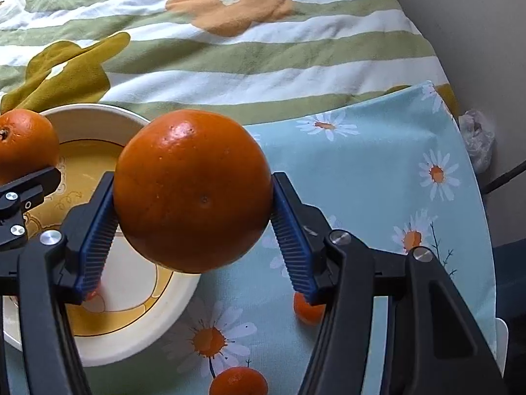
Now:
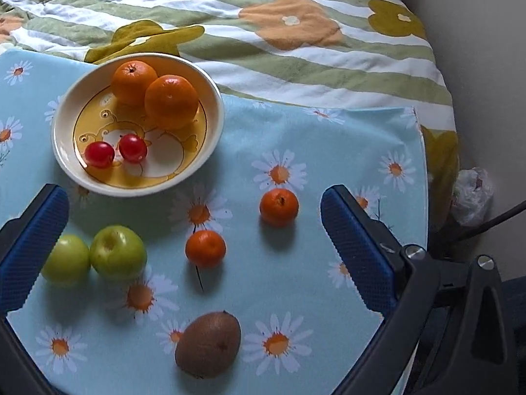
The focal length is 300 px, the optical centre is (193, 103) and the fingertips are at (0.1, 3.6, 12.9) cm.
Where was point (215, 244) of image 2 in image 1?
[253, 390]
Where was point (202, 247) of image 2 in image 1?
out of view
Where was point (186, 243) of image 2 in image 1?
[210, 394]
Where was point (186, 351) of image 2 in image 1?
out of view
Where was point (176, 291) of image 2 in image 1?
out of view
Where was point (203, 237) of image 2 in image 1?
[230, 381]
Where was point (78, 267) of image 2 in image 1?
out of view
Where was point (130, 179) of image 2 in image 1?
[91, 319]
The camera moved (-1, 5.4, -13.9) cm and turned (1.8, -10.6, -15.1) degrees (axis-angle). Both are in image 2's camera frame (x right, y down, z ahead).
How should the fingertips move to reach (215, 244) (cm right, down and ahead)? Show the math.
In image 1: (253, 390)
Lens distortion: too large to triangulate
Estimated depth: about 24.1 cm
Right of the camera: about 2.0 cm
Down from the camera: about 12.3 cm
Offset = (right, down, depth) - fingertips = (2.0, 12.3, 24.1) - (0.1, 3.6, 12.9) = (1.9, 8.7, 11.2) cm
Between the fingers? no
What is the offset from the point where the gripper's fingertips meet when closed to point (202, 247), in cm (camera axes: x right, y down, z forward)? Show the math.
In image 1: out of view, so can't triangulate
Estimated depth: about 23.9 cm
Right of the camera: about 0.8 cm
Down from the camera: about 12.5 cm
Offset = (right, down, depth) - fingertips = (0.8, 12.5, 23.9) - (0.1, 3.6, 12.9) = (0.7, 8.9, 11.0) cm
Between the fingers? no
